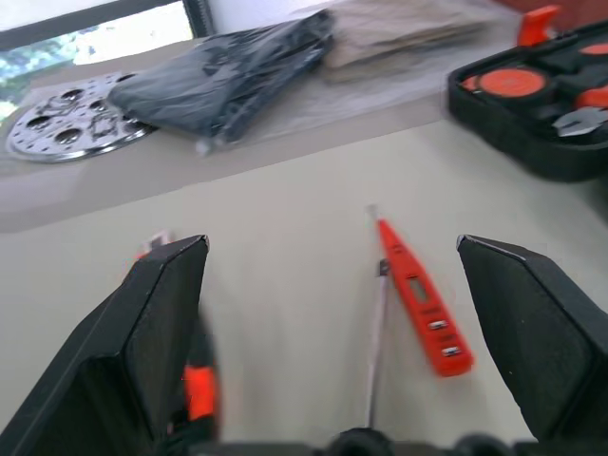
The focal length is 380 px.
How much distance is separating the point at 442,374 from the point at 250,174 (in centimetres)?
20.3

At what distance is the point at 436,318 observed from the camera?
18.1cm

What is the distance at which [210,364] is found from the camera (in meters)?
0.18

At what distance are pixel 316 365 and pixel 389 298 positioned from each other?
5.3cm

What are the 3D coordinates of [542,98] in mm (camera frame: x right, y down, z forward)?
(174, -96, 274)

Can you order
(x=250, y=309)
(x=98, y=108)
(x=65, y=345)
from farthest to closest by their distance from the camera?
1. (x=98, y=108)
2. (x=250, y=309)
3. (x=65, y=345)

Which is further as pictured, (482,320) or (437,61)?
(437,61)

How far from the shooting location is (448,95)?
0.988 feet

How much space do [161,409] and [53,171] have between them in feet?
1.17

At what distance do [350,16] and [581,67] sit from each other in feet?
0.88

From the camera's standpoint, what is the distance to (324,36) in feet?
1.32

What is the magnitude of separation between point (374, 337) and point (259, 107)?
245mm

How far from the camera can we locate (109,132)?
1.231 feet

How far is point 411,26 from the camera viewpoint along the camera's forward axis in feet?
1.35

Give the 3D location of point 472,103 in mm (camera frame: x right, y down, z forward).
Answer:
(124, -94, 280)

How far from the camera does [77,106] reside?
43.2 cm

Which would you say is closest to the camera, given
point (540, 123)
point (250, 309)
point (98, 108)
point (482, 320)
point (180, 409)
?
point (482, 320)

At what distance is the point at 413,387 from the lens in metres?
0.17

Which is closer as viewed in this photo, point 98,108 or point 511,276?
point 511,276

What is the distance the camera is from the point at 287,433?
16.2cm

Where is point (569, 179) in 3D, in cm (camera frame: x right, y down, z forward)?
(16.6, -3.1, 23.6)

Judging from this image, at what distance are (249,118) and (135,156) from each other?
11.2 cm
